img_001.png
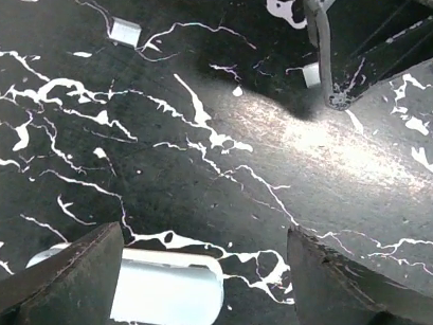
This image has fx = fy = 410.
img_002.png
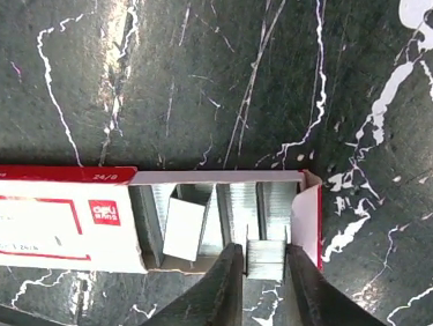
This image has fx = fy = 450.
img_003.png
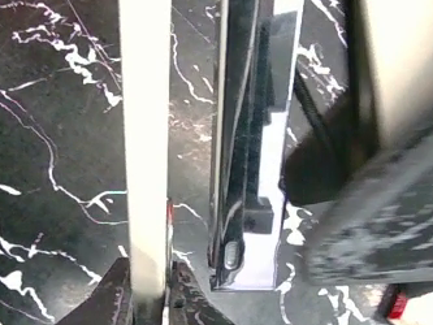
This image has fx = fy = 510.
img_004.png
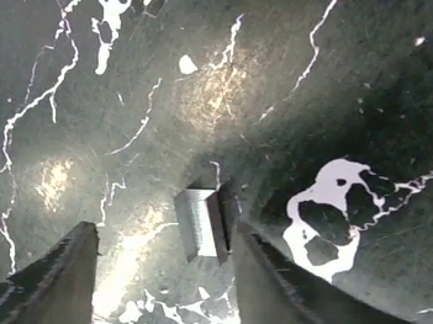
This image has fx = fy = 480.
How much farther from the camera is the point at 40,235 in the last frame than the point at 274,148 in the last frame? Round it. about 7 centimetres
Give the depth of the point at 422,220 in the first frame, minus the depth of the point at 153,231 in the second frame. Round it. 9 centimetres
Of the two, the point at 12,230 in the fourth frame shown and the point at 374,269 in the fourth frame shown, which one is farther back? the point at 12,230 in the fourth frame shown
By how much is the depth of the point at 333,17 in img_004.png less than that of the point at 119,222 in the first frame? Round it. 12 centimetres
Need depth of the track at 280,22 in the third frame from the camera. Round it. about 11 centimetres
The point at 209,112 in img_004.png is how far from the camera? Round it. about 15 centimetres
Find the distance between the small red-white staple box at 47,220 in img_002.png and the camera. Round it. about 16 centimetres
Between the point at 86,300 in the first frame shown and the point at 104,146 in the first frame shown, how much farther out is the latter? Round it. about 14 centimetres
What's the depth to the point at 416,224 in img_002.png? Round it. about 15 centimetres
